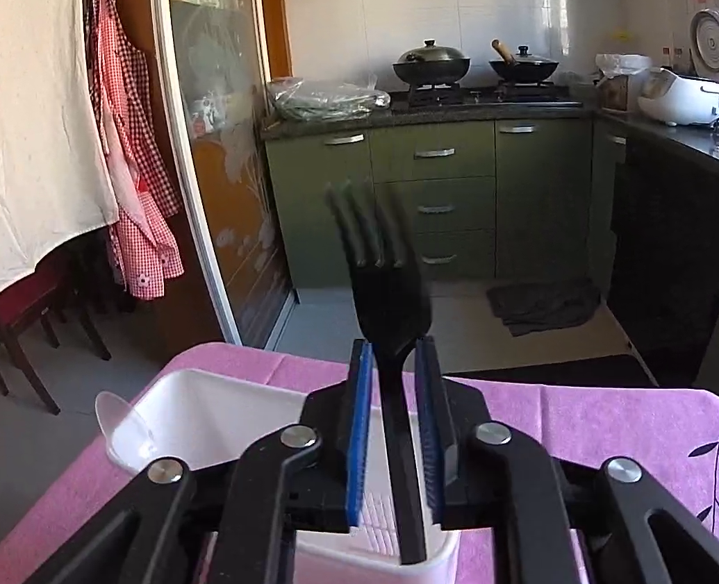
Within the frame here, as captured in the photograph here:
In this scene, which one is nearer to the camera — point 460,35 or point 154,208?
point 154,208

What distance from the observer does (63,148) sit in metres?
0.913

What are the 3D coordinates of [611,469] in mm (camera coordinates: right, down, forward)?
(46, 34, 65)

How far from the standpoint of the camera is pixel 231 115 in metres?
1.332

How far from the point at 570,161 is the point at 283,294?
130.0cm

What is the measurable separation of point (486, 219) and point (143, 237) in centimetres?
123.9

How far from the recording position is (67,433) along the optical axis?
1.291 m

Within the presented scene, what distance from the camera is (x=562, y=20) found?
5.255 ft

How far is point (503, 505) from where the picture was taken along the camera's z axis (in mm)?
63

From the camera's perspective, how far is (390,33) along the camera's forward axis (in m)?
1.747

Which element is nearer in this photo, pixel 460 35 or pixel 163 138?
pixel 163 138

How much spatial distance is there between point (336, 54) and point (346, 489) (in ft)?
6.900

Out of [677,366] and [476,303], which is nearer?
[677,366]

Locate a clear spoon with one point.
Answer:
[113, 415]

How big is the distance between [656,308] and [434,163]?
94.1 centimetres

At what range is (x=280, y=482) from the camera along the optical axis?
0.232 feet

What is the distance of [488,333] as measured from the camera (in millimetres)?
1592

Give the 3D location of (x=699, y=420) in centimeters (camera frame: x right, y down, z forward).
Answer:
(28.9, 12.1, 27.2)

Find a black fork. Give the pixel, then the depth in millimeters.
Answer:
(387,294), 126 millimeters
